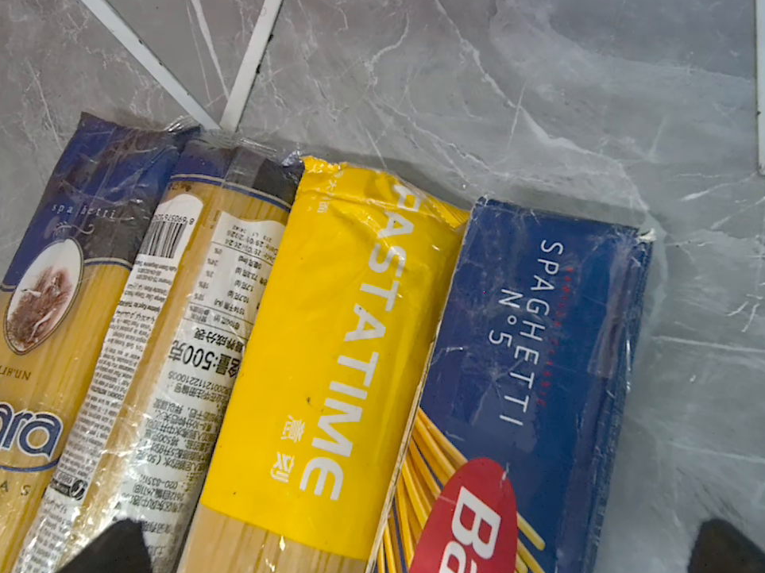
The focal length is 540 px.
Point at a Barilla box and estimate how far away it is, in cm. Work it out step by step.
Position in the image: (489, 532)
Endpoints: (400, 459), (602, 511)
Size in pixels = √((602 − 400)² + (511 − 459)²) = 209 px
True size ≈ 7.0 cm
Depth = focal length × true size / size in pixels = 540 × 7.0 / 209 = 18.1 cm
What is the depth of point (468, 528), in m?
0.17
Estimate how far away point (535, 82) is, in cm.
28.1
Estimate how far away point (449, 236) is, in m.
0.24
